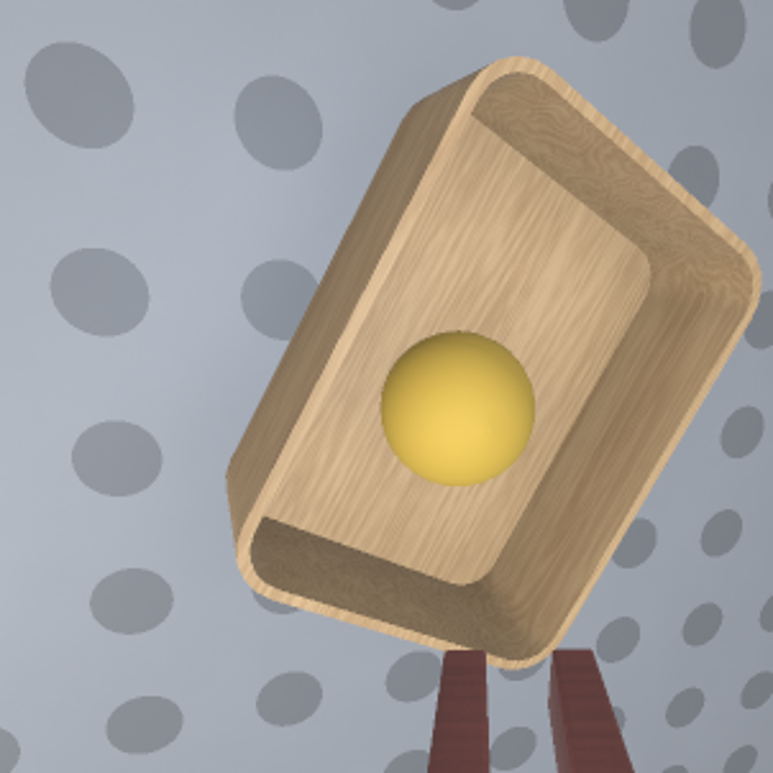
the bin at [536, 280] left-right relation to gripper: Right
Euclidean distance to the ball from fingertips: 110 mm
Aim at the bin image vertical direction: Up
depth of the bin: 273 mm
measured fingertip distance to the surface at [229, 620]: 184 mm
